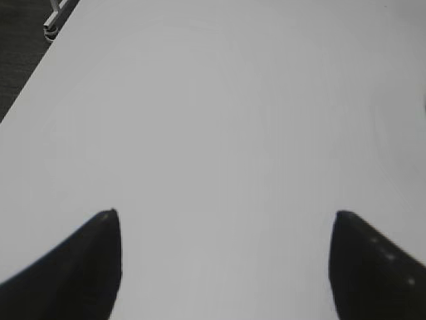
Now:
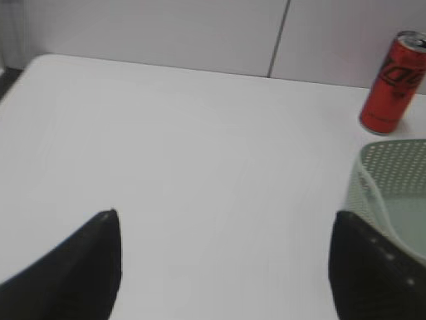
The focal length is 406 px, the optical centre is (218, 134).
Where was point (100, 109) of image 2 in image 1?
[172, 8]
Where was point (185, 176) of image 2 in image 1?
[258, 69]
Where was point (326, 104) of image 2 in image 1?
[408, 1]
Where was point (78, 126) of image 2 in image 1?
[152, 24]
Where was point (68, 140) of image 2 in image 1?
[144, 36]
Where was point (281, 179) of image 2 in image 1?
[358, 74]
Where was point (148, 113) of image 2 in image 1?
[218, 12]
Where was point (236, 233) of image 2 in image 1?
[310, 121]
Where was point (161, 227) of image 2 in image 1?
[237, 113]
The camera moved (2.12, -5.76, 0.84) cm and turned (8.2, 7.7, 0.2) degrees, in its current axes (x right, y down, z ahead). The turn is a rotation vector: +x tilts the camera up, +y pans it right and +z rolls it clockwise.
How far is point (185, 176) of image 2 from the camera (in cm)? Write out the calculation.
Match in image 1: (258, 69)
Lens distortion: small
Corrected for the turn = (258, 69) rotated by (-8.2, -7.7, -0.2) degrees = (203, 128)
Parallax in y = 128 - 176 = -48 px
Pixels from centre = 128 - 134 = -6 px
Depth = (focal length * move down - pixels from centre * move ahead) / parallax = (406 * (-5.76) - (-6) * 0.84) / (-48) = (-2338.56 - (-5.04)) / (-48) = -2333.52 / (-48) = 48.6 cm
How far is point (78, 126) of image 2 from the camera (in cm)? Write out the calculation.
Match in image 1: (152, 24)
Lens distortion: small
Corrected for the turn = (152, 24) rotated by (-8.2, -7.7, -0.2) degrees = (97, 82)
Parallax in y = 82 - 126 = -44 px
Pixels from centre = 82 - 134 = -52 px
Depth = (focal length * move down - pixels from centre * move ahead) / parallax = (406 * (-5.76) - (-52) * 0.84) / (-44) = (-2338.56 - (-43.68)) / (-44) = -2294.88 / (-44) = 52.2 cm
